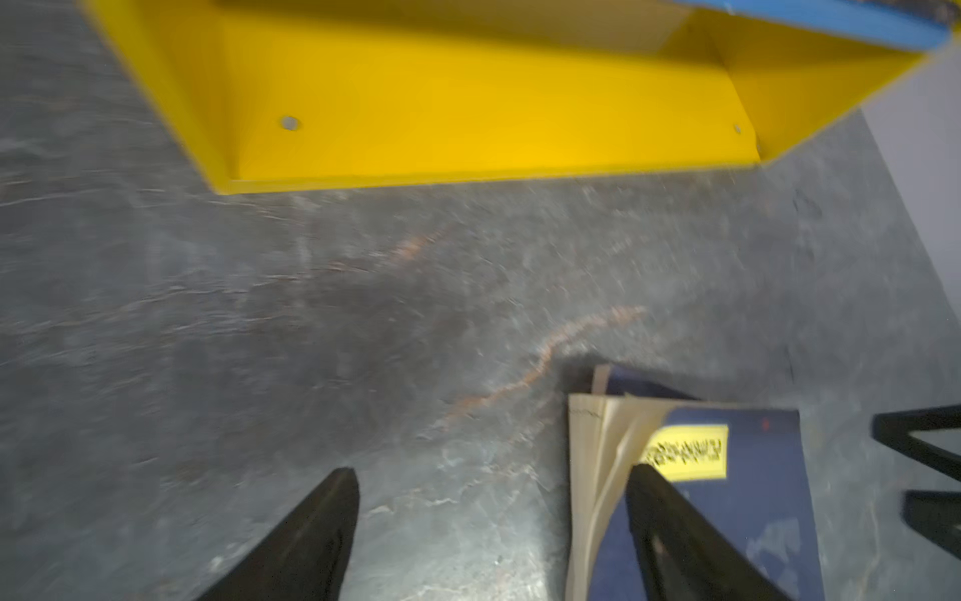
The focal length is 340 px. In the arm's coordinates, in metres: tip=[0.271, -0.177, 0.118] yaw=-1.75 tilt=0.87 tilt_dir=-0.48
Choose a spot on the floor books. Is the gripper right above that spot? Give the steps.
Floor books: pixel (728, 494)
Going straight down, the gripper lands at: (420, 461)
Offset right in the image: about 0.192 m
Offset up in the image: about -0.023 m
Image right, in the arm's axes = (cos(yaw), sin(yaw)) = (cos(-1.75), sin(-1.75)) = (-0.178, -0.984)
Image up, in the arm's axes = (-sin(yaw), cos(yaw)) = (0.984, -0.178)
Move = offset right * image right + offset up * image up = 0.192 * (-0.178, -0.984) + (-0.023) * (0.984, -0.178) = (-0.057, -0.185) m
New position = tip + move = (0.271, -0.177) + (-0.057, -0.185) = (0.214, -0.362) m
Length of the move = sqrt((-0.057)^2 + (-0.185)^2) = 0.194 m
Lined up (within 0.02 m)? 0.194 >= 0.02, so no
